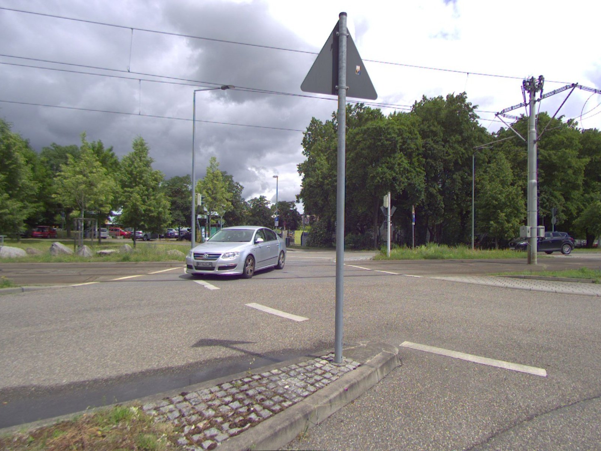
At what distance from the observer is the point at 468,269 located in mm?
12903

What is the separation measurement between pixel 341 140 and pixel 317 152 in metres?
39.6

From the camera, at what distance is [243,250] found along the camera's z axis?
10.1 m

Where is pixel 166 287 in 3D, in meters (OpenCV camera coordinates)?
(-2.96, 1.31, 8.08)

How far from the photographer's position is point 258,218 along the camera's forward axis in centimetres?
7543

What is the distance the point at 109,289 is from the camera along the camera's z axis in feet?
25.4

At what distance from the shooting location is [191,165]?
1856 centimetres

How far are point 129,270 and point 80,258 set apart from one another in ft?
15.5

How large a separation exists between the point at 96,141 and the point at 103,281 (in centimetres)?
3108

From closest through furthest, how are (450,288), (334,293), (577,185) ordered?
(334,293) < (450,288) < (577,185)

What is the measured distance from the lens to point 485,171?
3489cm

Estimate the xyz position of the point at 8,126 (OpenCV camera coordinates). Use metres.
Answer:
(-18.21, -5.90, 22.59)

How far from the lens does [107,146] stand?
3436 cm

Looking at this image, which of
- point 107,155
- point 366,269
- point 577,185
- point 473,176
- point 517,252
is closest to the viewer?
point 366,269

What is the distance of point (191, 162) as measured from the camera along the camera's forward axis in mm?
18576

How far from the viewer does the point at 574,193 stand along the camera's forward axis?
138 ft

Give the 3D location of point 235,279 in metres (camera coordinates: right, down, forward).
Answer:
(-1.71, 1.36, 9.58)

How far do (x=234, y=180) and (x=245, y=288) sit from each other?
41.6 metres

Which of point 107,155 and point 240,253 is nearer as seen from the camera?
point 240,253

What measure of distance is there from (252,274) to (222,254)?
1.07 m

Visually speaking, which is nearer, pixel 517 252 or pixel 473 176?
pixel 517 252

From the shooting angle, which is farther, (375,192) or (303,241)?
(303,241)

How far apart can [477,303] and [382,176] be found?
2589cm
